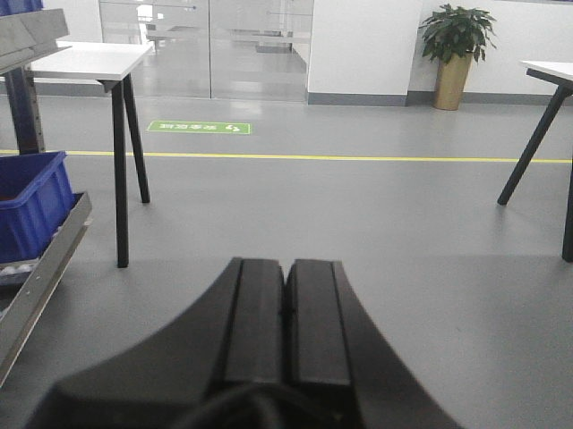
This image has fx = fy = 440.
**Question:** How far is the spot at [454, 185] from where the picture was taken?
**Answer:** around 256cm

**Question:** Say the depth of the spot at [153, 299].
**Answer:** around 150cm

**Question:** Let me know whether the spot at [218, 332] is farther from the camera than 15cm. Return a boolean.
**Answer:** false

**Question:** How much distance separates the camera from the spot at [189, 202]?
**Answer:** around 218cm

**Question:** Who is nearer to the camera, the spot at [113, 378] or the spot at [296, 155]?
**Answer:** the spot at [113, 378]

